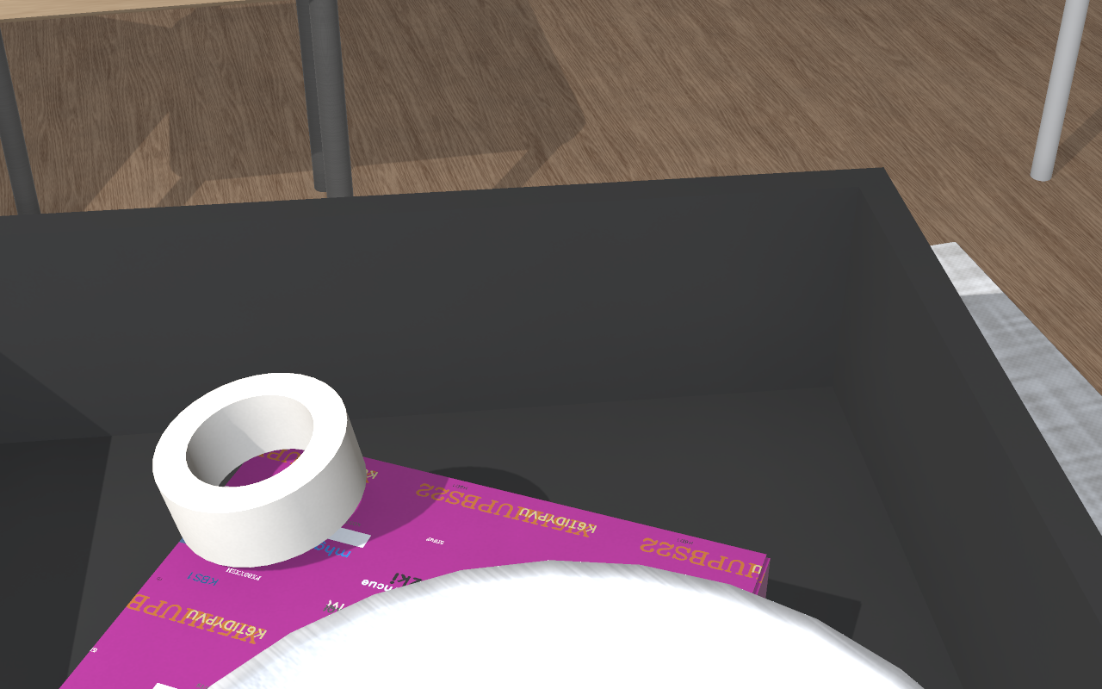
**Question:** What's the distance from my viewpoint to the point at (201, 273)?
**Answer:** approx. 439 mm

**Question:** the depth at the point at (471, 361)?
**Answer:** approx. 468 mm

**Question:** Can you tell if the point at (132, 201) is more than 4300 mm away from the camera? (Y/N)
**Answer:** N

**Question:** With the point at (616, 549) as zero, what's the depth of the point at (686, 371)?
**Answer:** approx. 98 mm

**Question:** Could you estimate how far the point at (19, 562) is from the camera?
**Answer:** approx. 424 mm

**Question:** Estimate how far the point at (532, 265) lies from the point at (132, 201) in the physical scene.
**Answer:** approx. 1687 mm

**Question:** Quick one: depth of the point at (532, 265)?
**Answer:** approx. 450 mm

